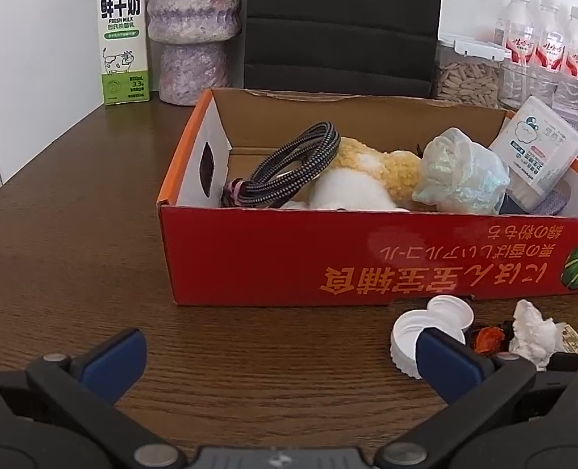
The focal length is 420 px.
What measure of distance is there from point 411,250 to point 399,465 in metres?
0.18

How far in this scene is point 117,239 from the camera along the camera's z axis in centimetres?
30.4

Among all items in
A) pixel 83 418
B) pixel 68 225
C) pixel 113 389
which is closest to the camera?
pixel 83 418

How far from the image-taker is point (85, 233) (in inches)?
12.17

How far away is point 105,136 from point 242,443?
1.390ft

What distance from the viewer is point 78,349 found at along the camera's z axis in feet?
0.70

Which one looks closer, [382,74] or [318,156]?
[318,156]

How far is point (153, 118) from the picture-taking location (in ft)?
1.74

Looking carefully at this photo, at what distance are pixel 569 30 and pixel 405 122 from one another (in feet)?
1.40

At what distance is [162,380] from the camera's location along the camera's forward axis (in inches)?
8.01

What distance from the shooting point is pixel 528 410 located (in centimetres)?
7.9

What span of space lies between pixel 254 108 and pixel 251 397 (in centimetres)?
29.2

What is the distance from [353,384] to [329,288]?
0.193ft

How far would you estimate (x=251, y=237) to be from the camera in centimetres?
21.8

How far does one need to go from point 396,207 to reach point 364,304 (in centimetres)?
6.8

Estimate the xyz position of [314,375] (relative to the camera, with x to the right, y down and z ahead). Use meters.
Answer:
(0.013, 0.073, 0.213)

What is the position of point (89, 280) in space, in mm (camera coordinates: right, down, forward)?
(-135, 32, 265)

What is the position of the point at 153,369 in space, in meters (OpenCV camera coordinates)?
(-0.072, 0.072, 0.209)

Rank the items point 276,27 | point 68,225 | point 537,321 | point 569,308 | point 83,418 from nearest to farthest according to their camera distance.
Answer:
point 83,418 → point 537,321 → point 569,308 → point 68,225 → point 276,27

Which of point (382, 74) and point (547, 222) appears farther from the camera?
point (382, 74)

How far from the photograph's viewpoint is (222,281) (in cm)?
23.6

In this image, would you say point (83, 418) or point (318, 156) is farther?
point (318, 156)

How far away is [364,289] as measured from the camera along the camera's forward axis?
0.24 meters
